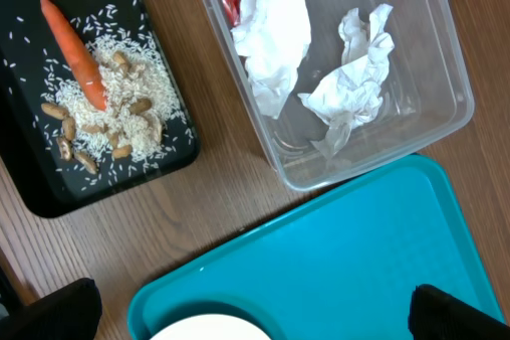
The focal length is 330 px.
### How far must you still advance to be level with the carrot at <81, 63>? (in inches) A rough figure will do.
11

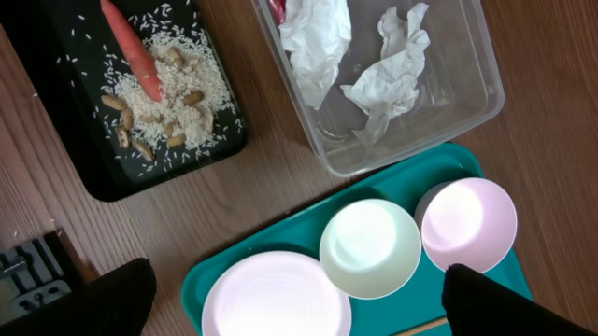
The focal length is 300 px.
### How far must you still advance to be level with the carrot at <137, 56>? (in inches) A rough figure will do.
11

